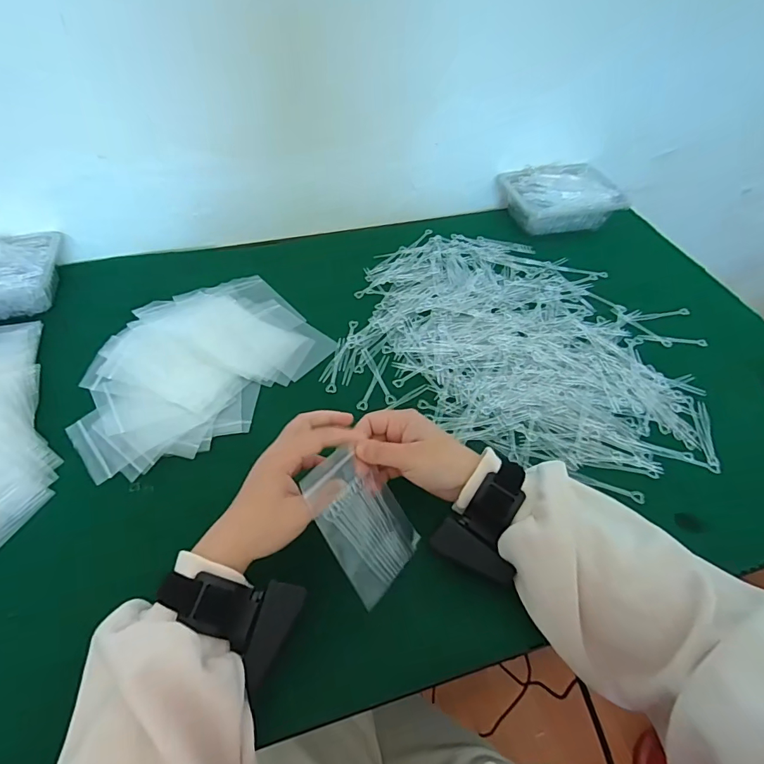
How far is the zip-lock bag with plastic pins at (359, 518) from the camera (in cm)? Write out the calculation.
Edge pixels: (320, 462), (393, 583)
Physical size ≈ 12.0 cm
Size in the image = √((393 − 320)² + (583 − 462)²) = 141 px
Focal length ≈ 450 px
Depth = focal length × physical size ÷ size in the image = 450 × 12.0 ÷ 141 = 38.3 cm
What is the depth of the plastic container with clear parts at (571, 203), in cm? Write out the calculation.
Edge pixels: (505, 204), (622, 192)
Physical size ≈ 19.5 cm
Size in the image = √((622 − 505)² + (204 − 192)²) = 118 px
Depth = focal length × physical size ÷ size in the image = 450 × 19.5 ÷ 118 = 74.4 cm
